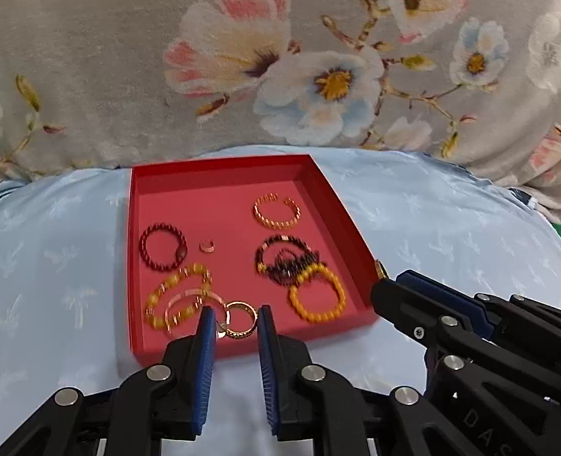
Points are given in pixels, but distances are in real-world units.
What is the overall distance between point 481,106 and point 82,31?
735 millimetres

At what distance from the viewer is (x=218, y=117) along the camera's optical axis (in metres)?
0.457

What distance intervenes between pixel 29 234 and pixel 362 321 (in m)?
0.414

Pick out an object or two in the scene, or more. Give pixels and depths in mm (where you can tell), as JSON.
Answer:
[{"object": "blue bedding", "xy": [11, 310], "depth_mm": 225}, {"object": "gold ring", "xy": [240, 335]}, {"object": "small ring", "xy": [206, 246]}, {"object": "gold bangle", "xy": [277, 210]}, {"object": "red tray", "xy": [220, 171], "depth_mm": 396}, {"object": "grey floral blanket", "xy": [135, 36], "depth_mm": 310}]

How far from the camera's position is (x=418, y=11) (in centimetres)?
36.0

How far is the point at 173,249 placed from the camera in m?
0.329

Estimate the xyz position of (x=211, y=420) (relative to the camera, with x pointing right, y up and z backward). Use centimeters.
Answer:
(-5.0, -15.5, -20.6)

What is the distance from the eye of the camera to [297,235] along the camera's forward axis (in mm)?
379

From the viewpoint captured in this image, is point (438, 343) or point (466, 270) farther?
point (466, 270)

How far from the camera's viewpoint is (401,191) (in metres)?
0.468

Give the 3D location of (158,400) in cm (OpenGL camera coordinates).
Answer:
(-3.0, -4.5, -6.5)

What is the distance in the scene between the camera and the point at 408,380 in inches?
10.28

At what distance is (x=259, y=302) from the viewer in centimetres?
30.5

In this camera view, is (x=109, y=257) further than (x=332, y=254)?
No

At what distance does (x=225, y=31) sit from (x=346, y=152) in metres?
0.303

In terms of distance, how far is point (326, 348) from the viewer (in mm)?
280

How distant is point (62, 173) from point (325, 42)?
48.4cm

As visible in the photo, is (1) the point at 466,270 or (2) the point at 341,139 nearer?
(1) the point at 466,270
